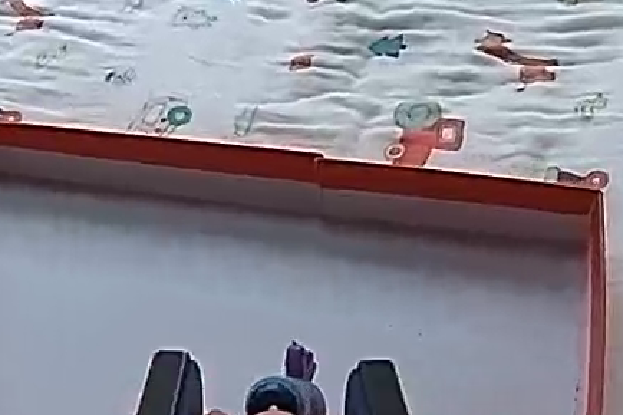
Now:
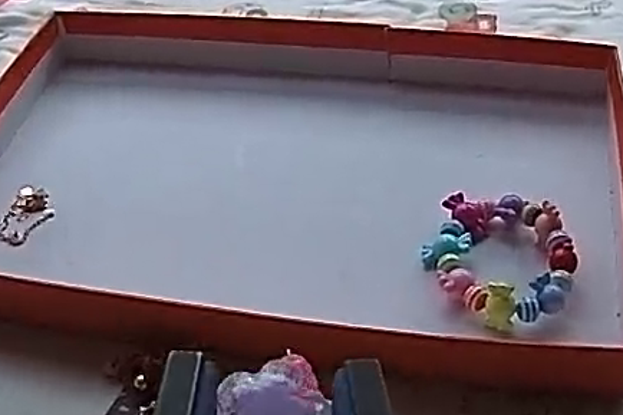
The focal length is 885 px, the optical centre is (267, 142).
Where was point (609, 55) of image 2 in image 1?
[592, 194]
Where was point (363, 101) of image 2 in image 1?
[288, 246]
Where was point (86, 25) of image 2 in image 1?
out of view
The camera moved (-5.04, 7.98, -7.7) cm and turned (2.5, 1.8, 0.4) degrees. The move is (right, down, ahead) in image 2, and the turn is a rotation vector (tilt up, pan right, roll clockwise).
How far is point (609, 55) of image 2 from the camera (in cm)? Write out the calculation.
Match in image 1: (592, 194)
Lens distortion: too large to triangulate
Estimated depth: about 41.1 cm
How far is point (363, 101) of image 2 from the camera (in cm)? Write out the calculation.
Match in image 1: (288, 246)
Lens distortion: small
Without the rotation = (288, 246) rotated by (-2.5, -1.8, -0.4) degrees = (261, 285)
Shift in y = 285 - 101 = 184 px
Pixels from centre = 285 - 142 = 143 px
Depth = (focal length * move down - pixels from centre * move ahead) / shift = (885 * 7.98 - 143 * (-7.7)) / 184 = (7062.3 - (-1101.1)) / 184 = 8163.4 / 184 = 44.4 cm
